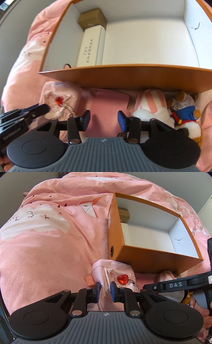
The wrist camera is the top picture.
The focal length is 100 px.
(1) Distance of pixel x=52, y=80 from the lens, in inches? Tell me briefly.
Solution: Looking through the camera, pixel x=52, y=80 is about 9.4in away.
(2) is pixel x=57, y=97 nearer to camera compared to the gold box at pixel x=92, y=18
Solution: yes
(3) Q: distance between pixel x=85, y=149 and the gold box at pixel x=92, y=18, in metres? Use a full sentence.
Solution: A string stretched from pixel x=85, y=149 to the gold box at pixel x=92, y=18 would measure 0.263m.
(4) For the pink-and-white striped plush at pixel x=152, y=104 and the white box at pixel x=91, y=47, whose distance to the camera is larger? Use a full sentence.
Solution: Depth comparison of the pink-and-white striped plush at pixel x=152, y=104 and the white box at pixel x=91, y=47: the farther is the white box.
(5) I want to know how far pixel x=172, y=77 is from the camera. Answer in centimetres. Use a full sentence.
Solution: Relative to the camera, pixel x=172, y=77 sits at a depth of 8.9cm.
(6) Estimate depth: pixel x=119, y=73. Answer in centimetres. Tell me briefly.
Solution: Looking through the camera, pixel x=119, y=73 is about 10.4cm away.
